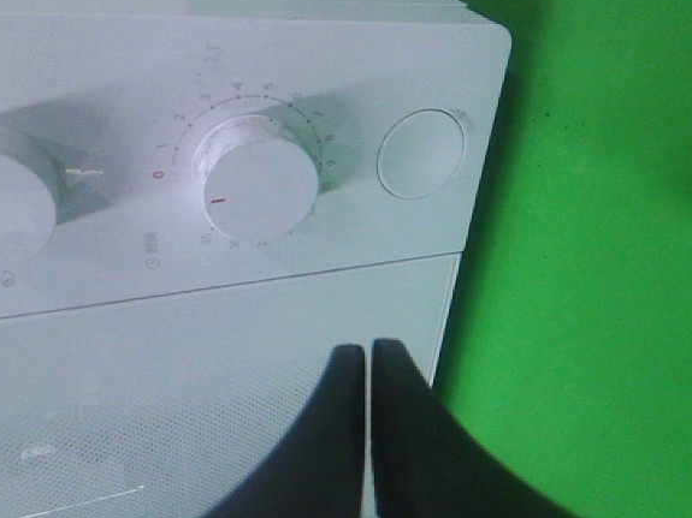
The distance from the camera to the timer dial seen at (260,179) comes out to 176 mm.
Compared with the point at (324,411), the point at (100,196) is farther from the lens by 91 mm.
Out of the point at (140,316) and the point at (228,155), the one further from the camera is the point at (140,316).
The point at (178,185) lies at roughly 186 mm from the camera.
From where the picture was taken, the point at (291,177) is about 179 mm away.
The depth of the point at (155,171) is 181 mm.
